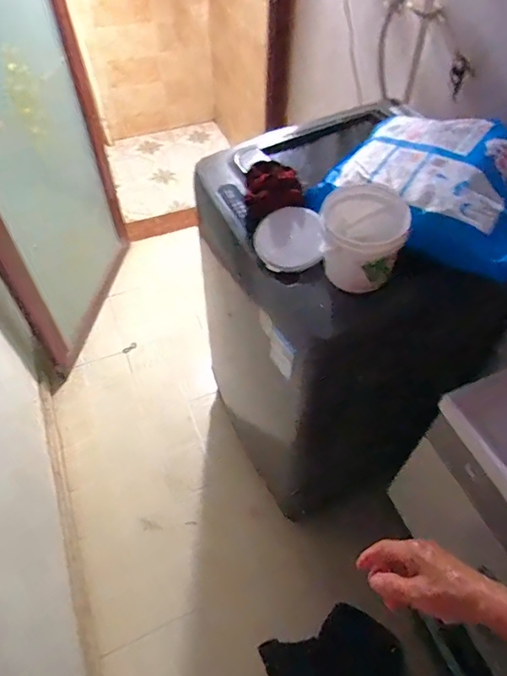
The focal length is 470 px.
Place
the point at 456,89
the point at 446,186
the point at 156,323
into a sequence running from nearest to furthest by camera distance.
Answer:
the point at 446,186 → the point at 456,89 → the point at 156,323

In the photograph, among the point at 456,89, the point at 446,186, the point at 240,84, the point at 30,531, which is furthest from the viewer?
the point at 240,84

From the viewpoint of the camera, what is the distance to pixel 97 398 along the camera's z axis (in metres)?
1.661

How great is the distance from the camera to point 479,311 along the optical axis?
783mm

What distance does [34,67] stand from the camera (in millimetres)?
1213

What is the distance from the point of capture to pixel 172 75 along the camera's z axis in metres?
2.308

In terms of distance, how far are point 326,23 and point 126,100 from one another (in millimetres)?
1513

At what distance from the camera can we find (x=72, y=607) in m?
1.161

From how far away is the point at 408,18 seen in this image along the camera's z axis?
0.940 meters

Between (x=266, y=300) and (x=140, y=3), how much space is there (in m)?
1.947

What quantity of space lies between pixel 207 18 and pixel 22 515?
2057mm

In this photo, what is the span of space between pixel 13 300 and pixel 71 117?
0.567 metres

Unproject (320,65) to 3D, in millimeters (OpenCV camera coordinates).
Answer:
(206, -838, 1379)

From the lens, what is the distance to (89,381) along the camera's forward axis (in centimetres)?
165.3

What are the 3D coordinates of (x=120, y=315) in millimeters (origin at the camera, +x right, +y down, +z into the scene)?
(-498, -92, 1804)

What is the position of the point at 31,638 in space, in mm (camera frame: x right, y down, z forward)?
(-420, 570, 961)

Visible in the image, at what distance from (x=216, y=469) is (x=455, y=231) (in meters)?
1.066

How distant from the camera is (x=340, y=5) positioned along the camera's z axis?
1170 mm

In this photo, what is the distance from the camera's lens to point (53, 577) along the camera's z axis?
1132 millimetres

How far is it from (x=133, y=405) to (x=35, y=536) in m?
0.630

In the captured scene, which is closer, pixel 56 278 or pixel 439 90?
pixel 439 90

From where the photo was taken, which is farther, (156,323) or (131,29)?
(131,29)
